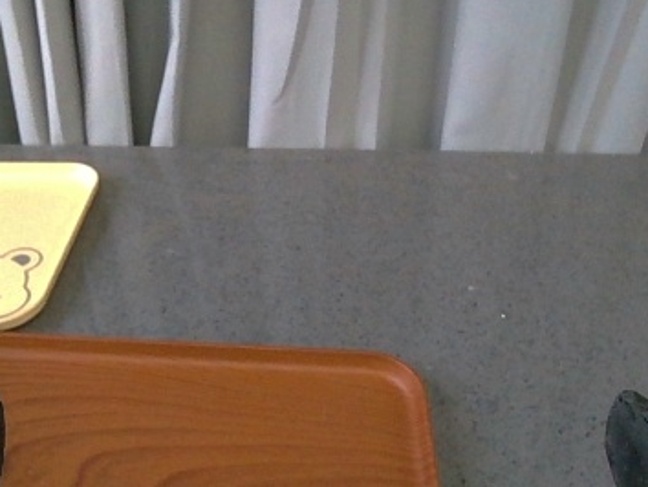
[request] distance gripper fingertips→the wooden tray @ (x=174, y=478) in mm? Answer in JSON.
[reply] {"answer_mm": 304}
